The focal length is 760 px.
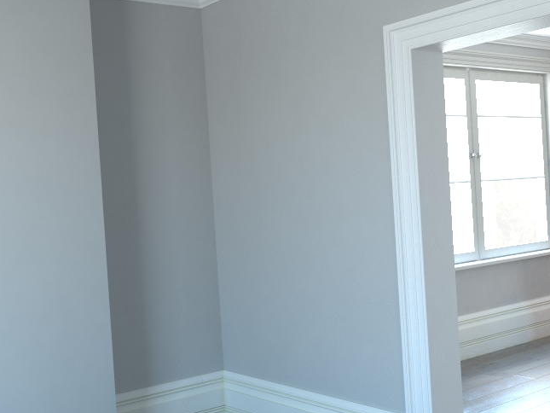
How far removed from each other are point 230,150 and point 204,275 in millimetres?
800

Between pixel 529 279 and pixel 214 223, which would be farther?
pixel 529 279

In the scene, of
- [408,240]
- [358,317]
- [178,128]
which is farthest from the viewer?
[178,128]

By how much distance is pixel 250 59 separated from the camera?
14.5 feet

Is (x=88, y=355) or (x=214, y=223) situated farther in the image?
(x=214, y=223)

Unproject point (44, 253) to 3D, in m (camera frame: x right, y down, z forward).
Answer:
(-1.17, 0.24, 3.78)

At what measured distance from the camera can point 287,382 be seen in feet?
14.2

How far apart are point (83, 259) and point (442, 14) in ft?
7.00

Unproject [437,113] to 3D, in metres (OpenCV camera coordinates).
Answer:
(0.76, -0.43, 3.61)

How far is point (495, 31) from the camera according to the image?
3217mm

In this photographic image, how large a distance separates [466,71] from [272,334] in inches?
130

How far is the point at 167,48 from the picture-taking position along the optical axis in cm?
461

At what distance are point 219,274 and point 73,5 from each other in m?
1.86

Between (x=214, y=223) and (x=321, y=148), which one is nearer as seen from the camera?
(x=321, y=148)

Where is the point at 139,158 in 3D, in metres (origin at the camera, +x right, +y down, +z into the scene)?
(-0.81, -0.29, 4.46)

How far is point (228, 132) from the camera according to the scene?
462cm

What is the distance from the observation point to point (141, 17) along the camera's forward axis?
14.7ft

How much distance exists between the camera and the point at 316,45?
3984mm

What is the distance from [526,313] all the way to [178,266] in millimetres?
3683

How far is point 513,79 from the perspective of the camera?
6.99 metres

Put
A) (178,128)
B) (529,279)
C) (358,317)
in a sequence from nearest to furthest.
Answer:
(358,317)
(178,128)
(529,279)

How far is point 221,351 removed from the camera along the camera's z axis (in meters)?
4.80

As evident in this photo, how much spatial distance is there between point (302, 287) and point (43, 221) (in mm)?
1437
